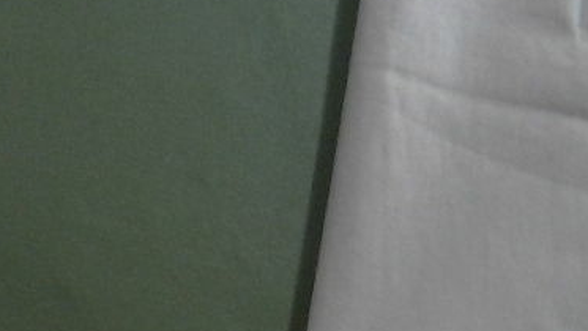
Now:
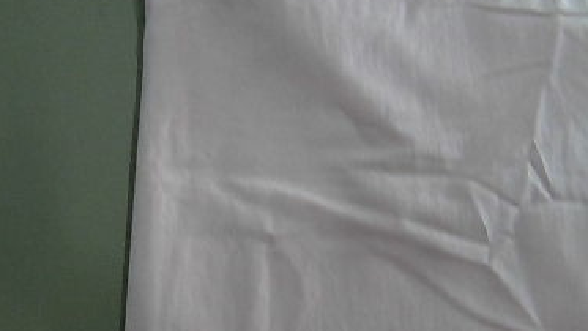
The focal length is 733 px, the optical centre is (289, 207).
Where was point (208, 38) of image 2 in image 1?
out of view
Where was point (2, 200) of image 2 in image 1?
out of view
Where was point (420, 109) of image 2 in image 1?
out of view
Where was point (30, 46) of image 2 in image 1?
out of view
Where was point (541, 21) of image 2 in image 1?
out of view
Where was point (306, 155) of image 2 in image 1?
out of view
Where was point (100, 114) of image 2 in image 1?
out of view
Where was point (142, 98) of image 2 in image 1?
out of view
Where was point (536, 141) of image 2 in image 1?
out of view
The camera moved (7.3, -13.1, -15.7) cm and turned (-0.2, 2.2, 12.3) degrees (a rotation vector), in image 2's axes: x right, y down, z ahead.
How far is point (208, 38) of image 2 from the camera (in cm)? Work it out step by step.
Same point in image 1: out of view, so can't triangulate
Estimated depth ≈ 34.7 cm
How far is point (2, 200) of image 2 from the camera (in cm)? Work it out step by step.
Same point in image 1: out of view, so can't triangulate
Estimated depth ≈ 32.2 cm
